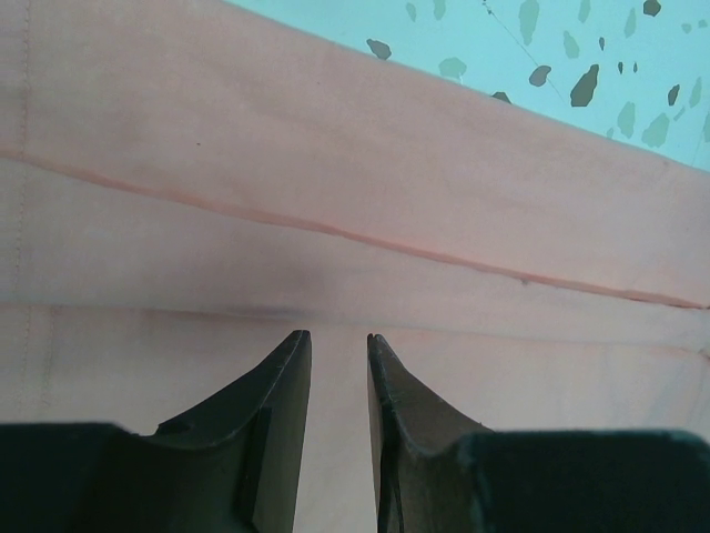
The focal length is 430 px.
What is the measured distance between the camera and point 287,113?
16.5cm

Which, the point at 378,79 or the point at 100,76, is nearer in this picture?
the point at 100,76

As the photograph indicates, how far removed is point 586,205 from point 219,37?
0.205 m

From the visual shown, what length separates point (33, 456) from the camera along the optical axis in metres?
0.032

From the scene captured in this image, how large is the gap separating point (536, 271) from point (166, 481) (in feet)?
0.746

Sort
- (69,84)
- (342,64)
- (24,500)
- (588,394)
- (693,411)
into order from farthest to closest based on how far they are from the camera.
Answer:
(693,411) > (588,394) > (342,64) > (69,84) > (24,500)

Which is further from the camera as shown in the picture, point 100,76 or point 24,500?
point 100,76

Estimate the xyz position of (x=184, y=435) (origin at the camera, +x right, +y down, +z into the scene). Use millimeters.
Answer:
(-27, 25, 65)

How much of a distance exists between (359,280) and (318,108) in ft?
0.244

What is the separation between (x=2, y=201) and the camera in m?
0.133

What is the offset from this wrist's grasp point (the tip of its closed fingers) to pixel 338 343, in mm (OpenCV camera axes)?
(-2, 9, 50)

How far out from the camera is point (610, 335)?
28.1 cm

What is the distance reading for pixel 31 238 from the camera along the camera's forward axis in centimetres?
13.4

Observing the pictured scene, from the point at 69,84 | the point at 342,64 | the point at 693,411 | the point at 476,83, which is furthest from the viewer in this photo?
the point at 693,411

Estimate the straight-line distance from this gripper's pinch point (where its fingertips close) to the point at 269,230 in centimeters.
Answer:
5.5

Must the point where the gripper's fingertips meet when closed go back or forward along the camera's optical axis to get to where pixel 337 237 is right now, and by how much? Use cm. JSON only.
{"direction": "forward", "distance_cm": 3.7}

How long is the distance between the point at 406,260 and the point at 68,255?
13.2 centimetres

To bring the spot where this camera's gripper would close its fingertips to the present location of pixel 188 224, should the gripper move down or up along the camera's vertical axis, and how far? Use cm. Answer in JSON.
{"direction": "up", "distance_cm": 4.1}

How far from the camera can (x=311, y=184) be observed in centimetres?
17.5

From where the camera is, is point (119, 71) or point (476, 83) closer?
point (119, 71)

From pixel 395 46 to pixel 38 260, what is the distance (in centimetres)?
15.1

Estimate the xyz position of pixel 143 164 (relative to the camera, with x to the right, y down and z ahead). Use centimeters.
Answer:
(-7.6, -3.6, 14.9)

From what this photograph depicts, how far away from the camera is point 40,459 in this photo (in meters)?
0.032

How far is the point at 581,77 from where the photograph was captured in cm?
22.0

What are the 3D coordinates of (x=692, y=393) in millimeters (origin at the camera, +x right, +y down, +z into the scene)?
(265, 99, 342)

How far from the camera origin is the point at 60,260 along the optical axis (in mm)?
137

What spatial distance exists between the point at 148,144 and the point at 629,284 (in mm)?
283
